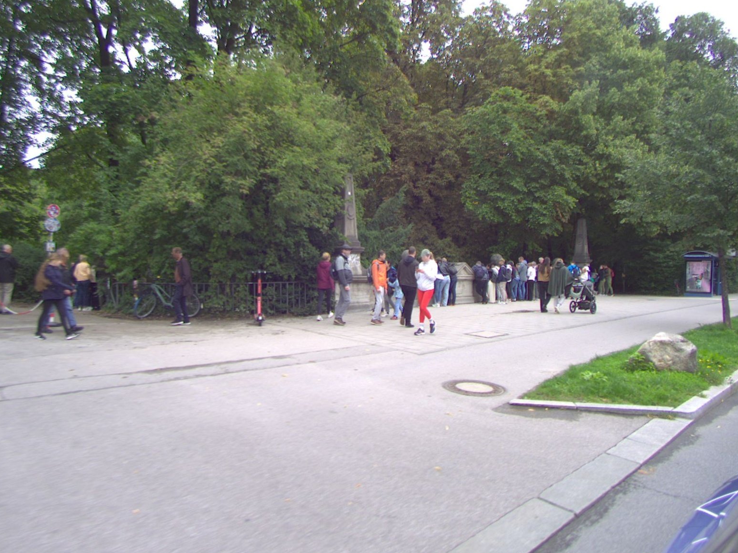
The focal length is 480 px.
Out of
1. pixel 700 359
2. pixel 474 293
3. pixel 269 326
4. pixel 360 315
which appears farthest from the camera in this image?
pixel 474 293

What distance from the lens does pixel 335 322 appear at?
37.2 ft

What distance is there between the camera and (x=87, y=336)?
827cm

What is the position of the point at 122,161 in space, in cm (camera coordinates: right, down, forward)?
(-789, -355, 1460)

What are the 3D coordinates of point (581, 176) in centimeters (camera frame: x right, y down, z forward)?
(1132, -519, 2656)

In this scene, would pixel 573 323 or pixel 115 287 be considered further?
pixel 115 287

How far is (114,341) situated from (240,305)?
15.6 feet

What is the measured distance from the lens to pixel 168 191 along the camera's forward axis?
9.68m

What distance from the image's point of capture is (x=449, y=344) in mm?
8606

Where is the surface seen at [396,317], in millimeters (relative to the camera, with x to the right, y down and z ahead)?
(698, 1043, 12654)

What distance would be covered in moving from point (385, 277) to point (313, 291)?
2685 mm

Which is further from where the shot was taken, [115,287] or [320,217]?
[115,287]

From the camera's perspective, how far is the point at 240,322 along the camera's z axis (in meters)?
10.8

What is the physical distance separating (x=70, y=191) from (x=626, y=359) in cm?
3205

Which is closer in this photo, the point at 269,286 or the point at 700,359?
the point at 700,359

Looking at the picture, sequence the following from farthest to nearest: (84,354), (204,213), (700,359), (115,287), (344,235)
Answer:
(115,287), (344,235), (204,213), (700,359), (84,354)

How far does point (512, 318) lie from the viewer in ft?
43.5

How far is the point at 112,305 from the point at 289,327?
19.9 feet

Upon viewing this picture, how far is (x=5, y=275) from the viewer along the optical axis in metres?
11.2

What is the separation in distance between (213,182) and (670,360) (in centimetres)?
1016

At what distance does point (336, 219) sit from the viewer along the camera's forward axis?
14541 millimetres

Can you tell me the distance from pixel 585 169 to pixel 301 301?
19050 mm

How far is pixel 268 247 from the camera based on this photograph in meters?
12.3
